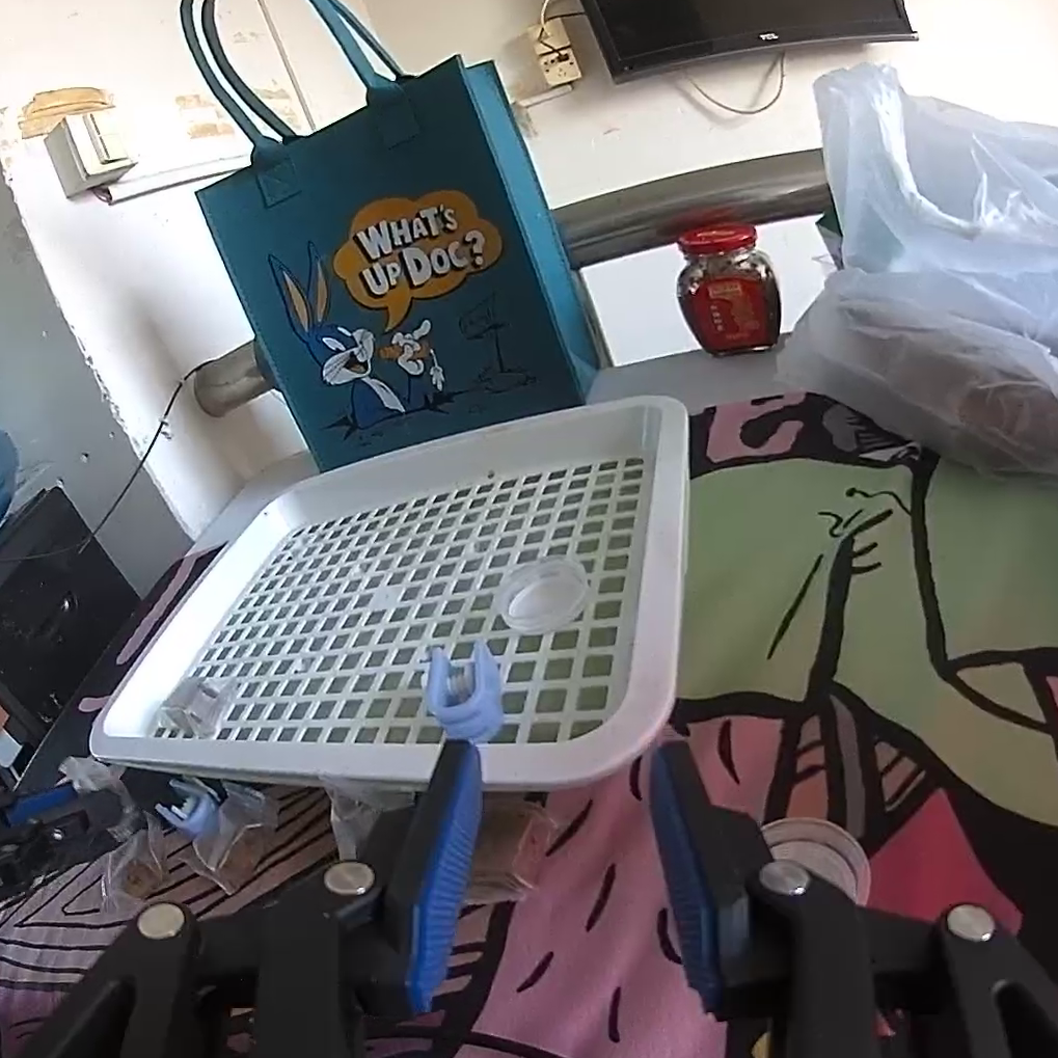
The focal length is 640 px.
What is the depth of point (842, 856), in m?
0.16
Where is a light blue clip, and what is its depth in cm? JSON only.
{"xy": [466, 699], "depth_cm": 22.7}
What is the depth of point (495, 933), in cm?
17.6
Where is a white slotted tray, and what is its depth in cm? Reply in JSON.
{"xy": [374, 563], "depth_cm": 35.9}
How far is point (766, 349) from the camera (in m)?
0.46
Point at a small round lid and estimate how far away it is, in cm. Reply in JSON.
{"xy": [708, 240], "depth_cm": 42.3}
